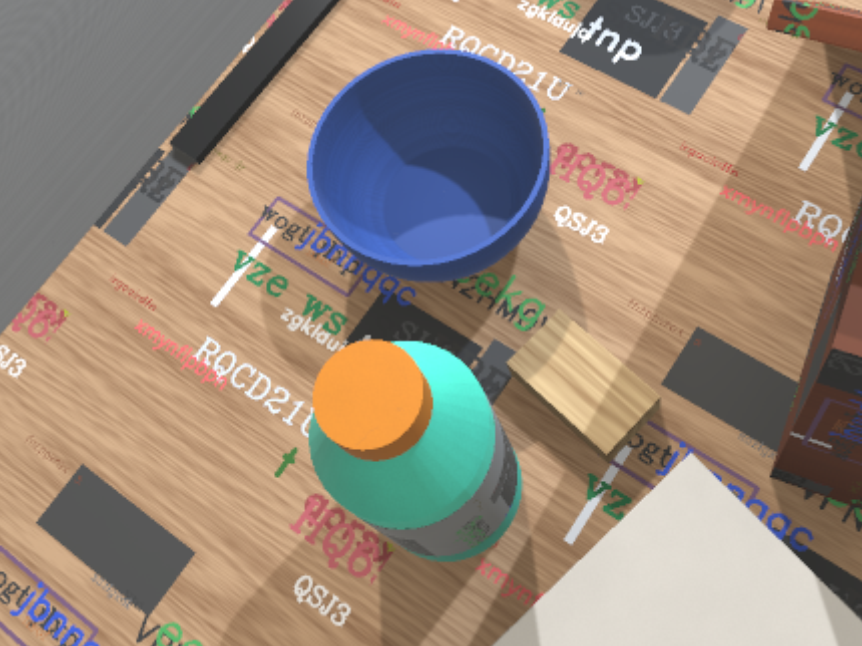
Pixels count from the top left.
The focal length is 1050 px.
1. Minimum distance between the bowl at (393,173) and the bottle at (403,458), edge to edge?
Approximately 40 millimeters.
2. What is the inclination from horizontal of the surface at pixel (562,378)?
Approximately 0 deg.
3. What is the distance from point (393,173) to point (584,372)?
Approximately 119 millimeters.
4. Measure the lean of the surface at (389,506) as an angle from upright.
Approximately 31 deg.
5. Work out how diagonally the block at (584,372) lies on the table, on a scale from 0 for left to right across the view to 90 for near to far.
Approximately 46 deg.
